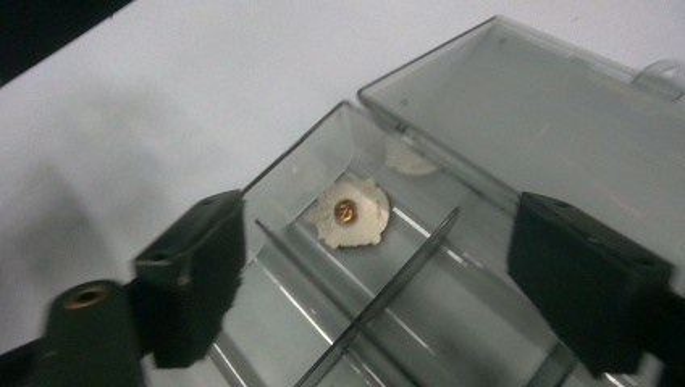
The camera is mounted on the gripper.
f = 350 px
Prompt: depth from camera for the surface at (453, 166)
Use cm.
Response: 17.2 cm

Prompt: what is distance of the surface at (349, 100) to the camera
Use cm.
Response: 20.4 cm

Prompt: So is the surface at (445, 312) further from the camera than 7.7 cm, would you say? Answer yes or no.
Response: Yes

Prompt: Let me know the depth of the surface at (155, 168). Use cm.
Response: 20.5 cm

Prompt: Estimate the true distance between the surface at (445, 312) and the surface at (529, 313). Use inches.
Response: 1.3 in

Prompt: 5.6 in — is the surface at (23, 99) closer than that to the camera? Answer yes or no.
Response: No

